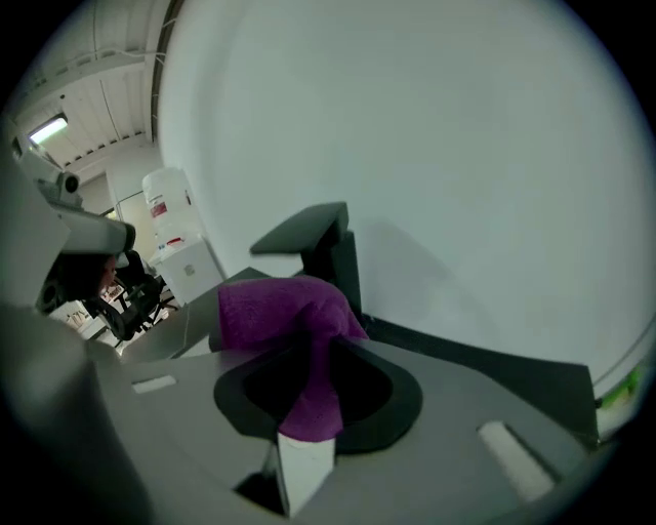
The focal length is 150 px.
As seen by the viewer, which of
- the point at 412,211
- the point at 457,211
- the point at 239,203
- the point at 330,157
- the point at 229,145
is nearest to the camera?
the point at 457,211

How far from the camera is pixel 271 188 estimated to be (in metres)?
0.24

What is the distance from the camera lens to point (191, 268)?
0.76 metres

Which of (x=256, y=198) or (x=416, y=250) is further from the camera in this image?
(x=256, y=198)

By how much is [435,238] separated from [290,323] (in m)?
0.15

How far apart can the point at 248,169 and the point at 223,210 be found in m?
0.25

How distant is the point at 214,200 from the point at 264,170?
0.37 meters

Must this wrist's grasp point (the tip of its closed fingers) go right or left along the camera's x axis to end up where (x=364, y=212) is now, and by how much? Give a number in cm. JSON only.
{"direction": "right", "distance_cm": 4.7}

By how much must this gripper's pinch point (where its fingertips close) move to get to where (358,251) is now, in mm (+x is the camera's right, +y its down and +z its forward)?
(45, -65, 94)

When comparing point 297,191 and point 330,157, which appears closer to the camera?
point 330,157

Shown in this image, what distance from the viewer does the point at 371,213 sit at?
16.5cm

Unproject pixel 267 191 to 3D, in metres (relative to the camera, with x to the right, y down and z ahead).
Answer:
(-0.111, -0.125, 0.252)

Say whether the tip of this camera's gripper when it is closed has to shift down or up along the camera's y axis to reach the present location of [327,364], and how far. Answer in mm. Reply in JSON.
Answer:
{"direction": "down", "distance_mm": 20}

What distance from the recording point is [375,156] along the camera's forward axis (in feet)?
0.43

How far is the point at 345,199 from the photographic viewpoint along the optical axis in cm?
17.5

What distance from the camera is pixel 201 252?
803 mm

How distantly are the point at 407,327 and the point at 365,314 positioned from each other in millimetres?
72

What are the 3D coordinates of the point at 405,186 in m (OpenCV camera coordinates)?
(0.073, -0.071, 0.130)

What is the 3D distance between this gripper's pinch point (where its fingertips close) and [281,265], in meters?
0.26

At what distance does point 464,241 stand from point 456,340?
5.79 inches

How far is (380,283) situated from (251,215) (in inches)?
12.09

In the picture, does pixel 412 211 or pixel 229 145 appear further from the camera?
pixel 229 145

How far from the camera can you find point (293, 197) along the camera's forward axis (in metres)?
0.22

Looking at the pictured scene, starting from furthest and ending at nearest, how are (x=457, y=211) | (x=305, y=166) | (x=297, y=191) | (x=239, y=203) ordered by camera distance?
(x=239, y=203), (x=297, y=191), (x=305, y=166), (x=457, y=211)

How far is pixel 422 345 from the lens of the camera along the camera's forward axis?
0.19 metres

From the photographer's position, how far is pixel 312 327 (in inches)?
3.87

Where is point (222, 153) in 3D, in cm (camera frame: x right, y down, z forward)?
(-25.8, -26.3, 28.8)
